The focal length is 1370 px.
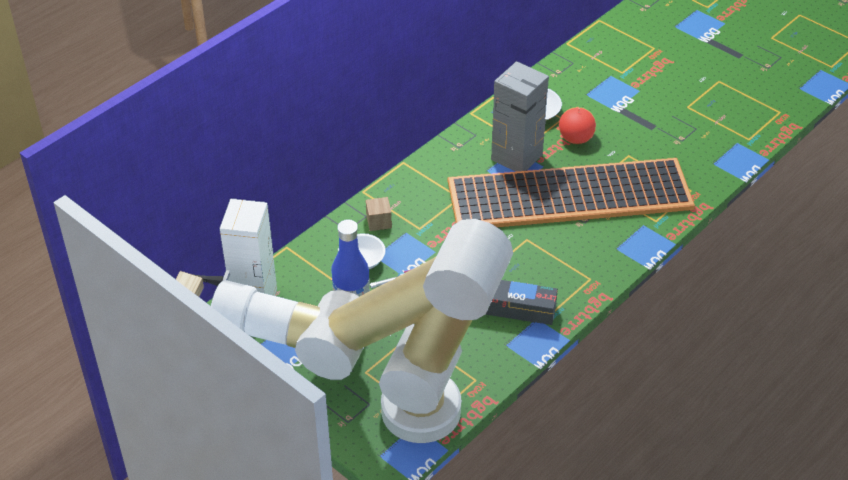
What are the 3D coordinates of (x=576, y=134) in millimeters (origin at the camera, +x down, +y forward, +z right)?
(-198, 2582, 287)

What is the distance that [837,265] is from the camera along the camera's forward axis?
343.5 cm

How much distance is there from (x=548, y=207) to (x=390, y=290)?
571mm

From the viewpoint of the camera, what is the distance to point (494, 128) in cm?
253.1

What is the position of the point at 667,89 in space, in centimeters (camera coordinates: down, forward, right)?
(-30.0, 273.6, 48.5)

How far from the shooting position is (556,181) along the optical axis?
252.4 cm

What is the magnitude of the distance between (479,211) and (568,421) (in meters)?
0.81

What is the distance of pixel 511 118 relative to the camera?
248.6 centimetres

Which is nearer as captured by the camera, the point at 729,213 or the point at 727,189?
the point at 727,189

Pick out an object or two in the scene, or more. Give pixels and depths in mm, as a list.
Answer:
- box [249,245]: 2192 mm

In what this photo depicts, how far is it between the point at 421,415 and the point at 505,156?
630mm

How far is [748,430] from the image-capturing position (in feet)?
10.10

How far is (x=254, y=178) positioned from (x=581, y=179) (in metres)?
0.70

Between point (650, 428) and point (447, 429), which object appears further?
point (650, 428)

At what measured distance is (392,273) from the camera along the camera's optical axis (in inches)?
93.96

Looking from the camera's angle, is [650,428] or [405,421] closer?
[405,421]

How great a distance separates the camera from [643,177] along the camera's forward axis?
8.305 ft

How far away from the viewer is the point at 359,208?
2501 mm
